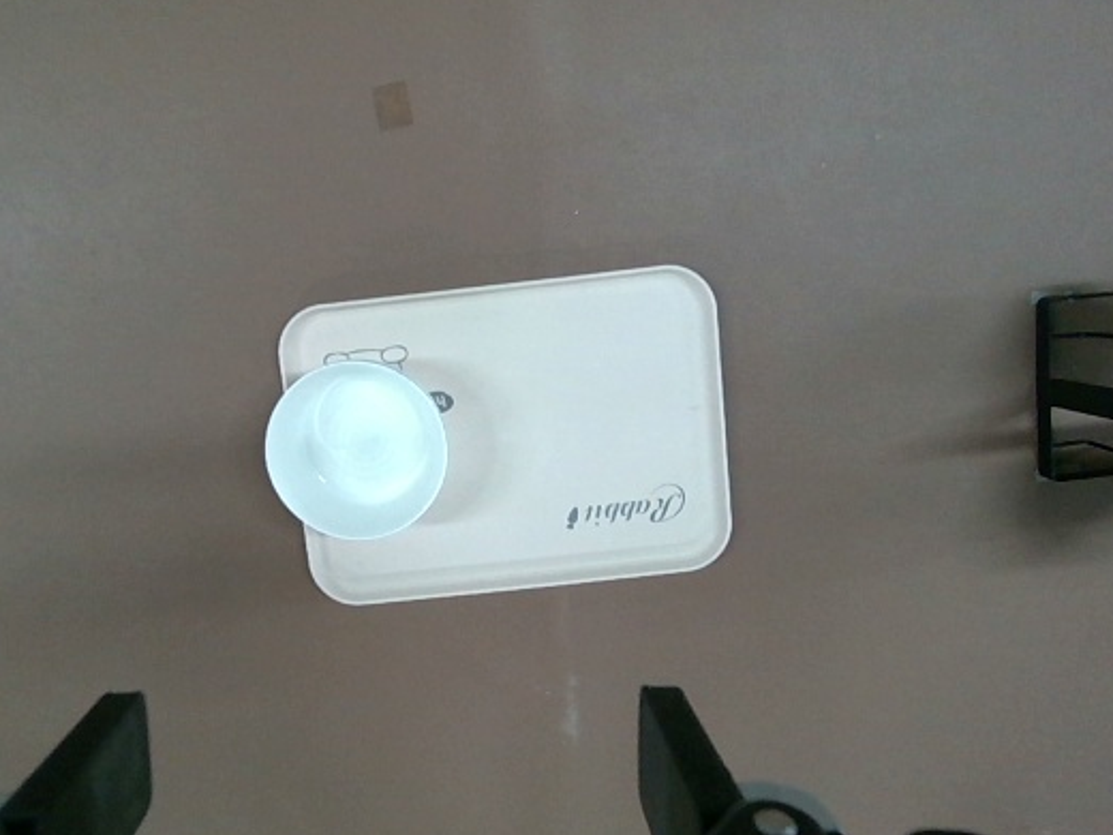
Find the true width of the white bowl @ <354, 433>.
1: 6 centimeters 2: 12 centimeters
=> 2
What's the depth to the white bowl @ <354, 433>?
1: 28 centimeters 2: 58 centimeters
=> 2
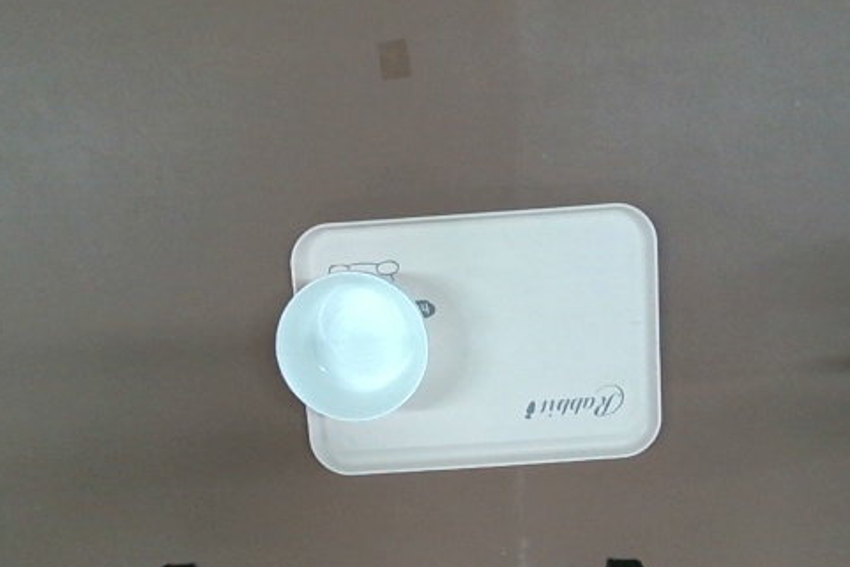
What's the depth to the white bowl @ <350, 341>?
1: 83 centimeters 2: 40 centimeters 3: 27 centimeters 4: 57 centimeters
=> 4
